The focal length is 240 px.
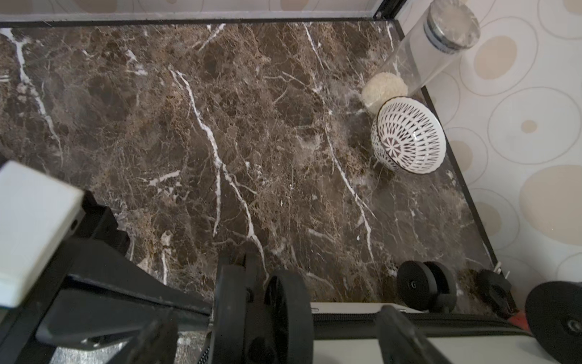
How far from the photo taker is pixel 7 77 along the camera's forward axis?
27.7cm

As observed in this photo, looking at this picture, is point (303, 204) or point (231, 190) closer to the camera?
point (231, 190)

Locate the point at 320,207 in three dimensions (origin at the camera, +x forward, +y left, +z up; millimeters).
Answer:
(352, -41, -34)

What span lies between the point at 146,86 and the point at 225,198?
182mm

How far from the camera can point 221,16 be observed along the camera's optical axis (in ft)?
1.440

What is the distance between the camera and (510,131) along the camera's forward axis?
0.401m

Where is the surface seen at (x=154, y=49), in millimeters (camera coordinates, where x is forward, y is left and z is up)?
(341, 199, 179)

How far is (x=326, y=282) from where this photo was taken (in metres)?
0.327

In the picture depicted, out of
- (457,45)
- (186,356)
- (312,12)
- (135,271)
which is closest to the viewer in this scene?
(135,271)

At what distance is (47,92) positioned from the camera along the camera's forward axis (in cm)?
28.6

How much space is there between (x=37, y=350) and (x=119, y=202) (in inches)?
8.00

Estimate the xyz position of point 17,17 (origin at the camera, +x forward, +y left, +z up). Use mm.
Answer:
(323, 394, 220)

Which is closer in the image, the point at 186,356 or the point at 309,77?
the point at 186,356

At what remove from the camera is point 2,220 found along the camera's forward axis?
5.9 centimetres

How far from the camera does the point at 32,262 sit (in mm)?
60

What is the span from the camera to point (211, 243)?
0.297 m

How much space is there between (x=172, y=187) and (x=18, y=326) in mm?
211

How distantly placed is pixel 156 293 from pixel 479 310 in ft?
1.473

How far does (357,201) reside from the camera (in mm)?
372

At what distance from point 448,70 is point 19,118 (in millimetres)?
654

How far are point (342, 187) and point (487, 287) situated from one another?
9.75 inches

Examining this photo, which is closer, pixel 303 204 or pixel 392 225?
pixel 303 204

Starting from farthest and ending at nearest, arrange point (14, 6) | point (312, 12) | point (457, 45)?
point (312, 12), point (14, 6), point (457, 45)
